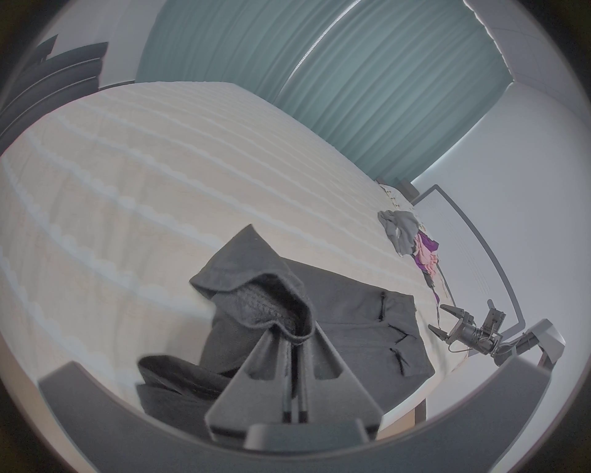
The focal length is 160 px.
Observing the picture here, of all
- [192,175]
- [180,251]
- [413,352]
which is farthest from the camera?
[413,352]

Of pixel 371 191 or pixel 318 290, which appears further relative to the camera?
pixel 371 191

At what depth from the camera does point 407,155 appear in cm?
138.4

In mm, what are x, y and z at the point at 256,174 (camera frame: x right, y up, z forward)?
(-76, 124, 298)

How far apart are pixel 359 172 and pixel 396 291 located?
1030mm

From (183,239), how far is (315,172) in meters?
0.44

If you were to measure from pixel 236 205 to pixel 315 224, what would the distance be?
0.16 metres

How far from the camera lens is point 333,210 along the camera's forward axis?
39.8 centimetres

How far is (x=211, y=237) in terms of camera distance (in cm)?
17.4

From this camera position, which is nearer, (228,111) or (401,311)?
(401,311)

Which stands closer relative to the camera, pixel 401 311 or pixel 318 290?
pixel 318 290

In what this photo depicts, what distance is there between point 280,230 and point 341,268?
5.24 inches

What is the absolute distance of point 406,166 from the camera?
4.881 ft

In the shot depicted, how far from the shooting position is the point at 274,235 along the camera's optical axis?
234mm

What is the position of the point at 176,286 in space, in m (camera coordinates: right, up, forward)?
(-0.110, -0.046, 0.124)

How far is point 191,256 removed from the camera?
149mm

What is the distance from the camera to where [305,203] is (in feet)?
1.11

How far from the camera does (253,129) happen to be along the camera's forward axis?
1.409 ft

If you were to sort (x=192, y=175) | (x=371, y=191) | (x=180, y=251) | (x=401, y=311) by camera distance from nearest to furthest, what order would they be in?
1. (x=180, y=251)
2. (x=192, y=175)
3. (x=401, y=311)
4. (x=371, y=191)

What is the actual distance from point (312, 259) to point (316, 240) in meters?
0.05

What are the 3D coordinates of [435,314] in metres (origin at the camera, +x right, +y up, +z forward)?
(0.574, -0.317, 0.482)

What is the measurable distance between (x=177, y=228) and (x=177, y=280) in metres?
0.06

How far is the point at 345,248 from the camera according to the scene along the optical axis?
331mm
